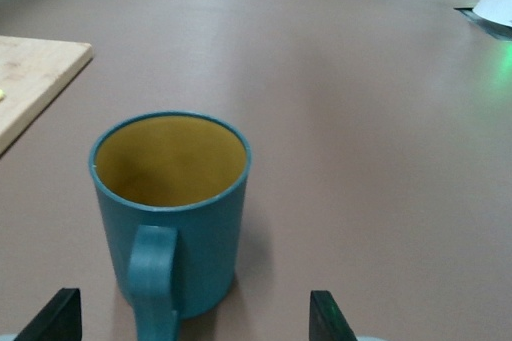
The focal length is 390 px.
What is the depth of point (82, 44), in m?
0.503
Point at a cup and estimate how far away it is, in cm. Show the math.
Location: (170, 170)
Opposite edges: (158, 112), (206, 310)
Size in the image = sqrt((206 - 158)^2 + (310 - 112)^2) = 204 px
Real size: about 11.4 cm
Distance = focal length * real size / size in the image = 390 * 11.4 / 204 = 21.8 cm
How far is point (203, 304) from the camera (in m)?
0.212
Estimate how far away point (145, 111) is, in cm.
40.7
